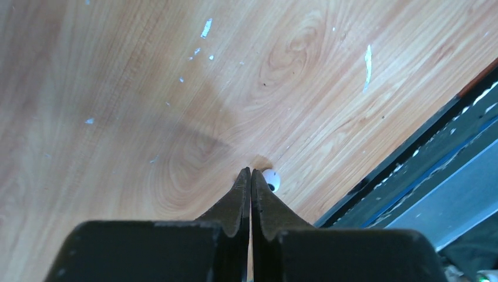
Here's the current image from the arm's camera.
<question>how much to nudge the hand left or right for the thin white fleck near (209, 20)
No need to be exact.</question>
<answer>0.02 metres to the left</answer>
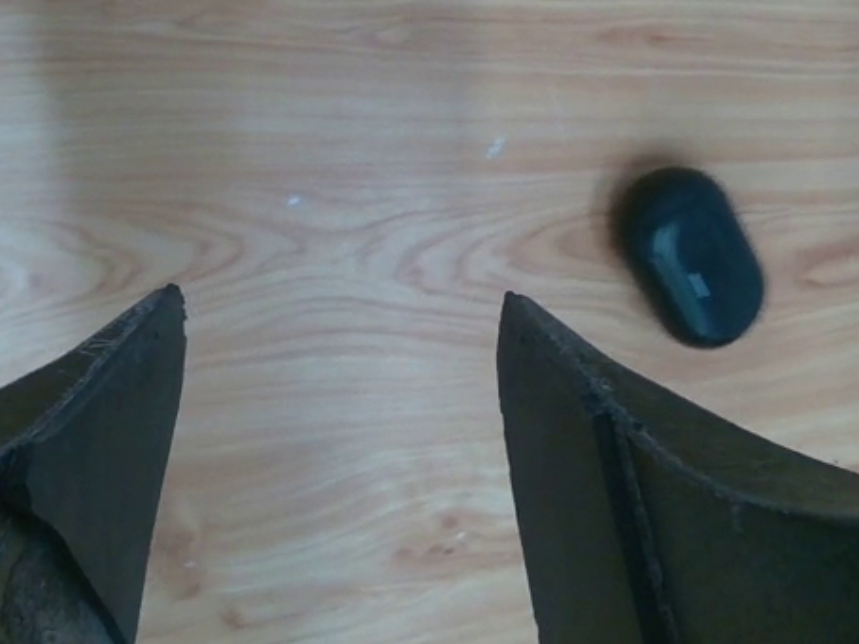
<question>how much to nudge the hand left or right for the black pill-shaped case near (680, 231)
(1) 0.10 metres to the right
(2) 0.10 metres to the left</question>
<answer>(1) 0.10 metres to the right</answer>
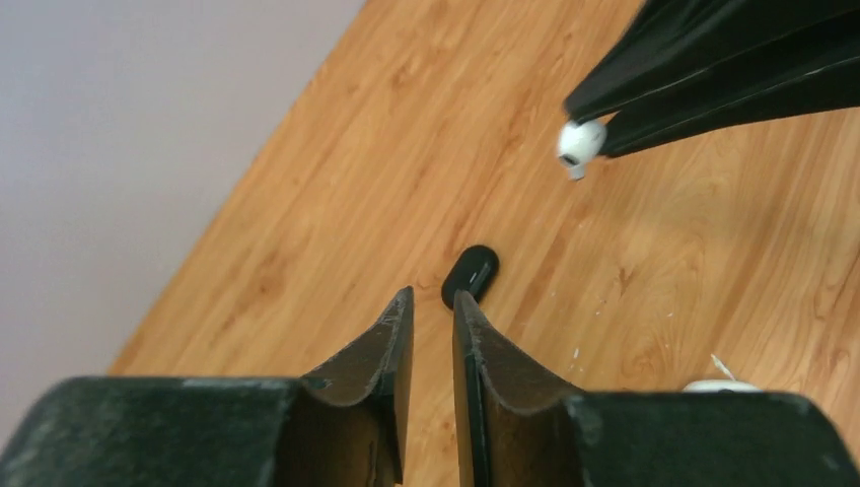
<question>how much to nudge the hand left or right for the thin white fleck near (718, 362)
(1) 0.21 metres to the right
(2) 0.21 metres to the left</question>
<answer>(1) 0.21 metres to the right</answer>
